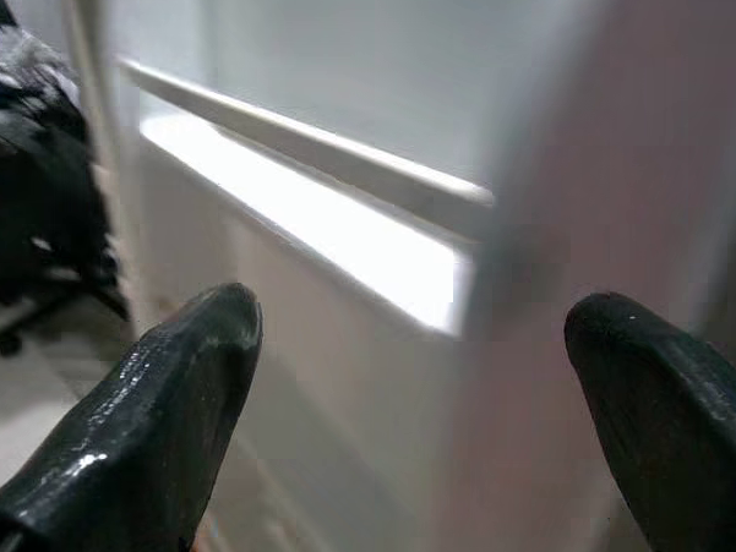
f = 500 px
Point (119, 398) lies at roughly 2.4 in from the camera.
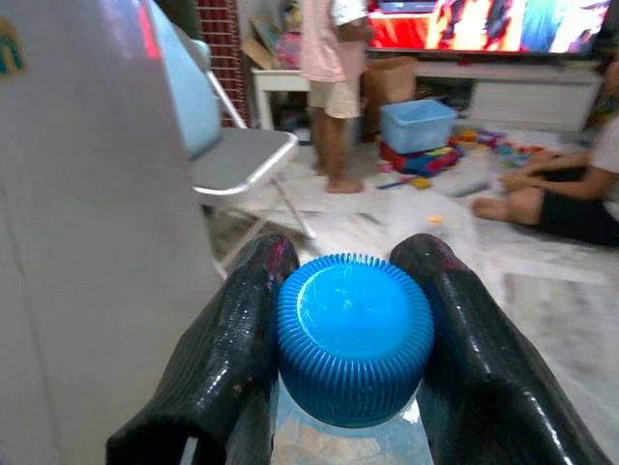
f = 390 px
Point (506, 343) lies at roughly 2.4 in from the camera.
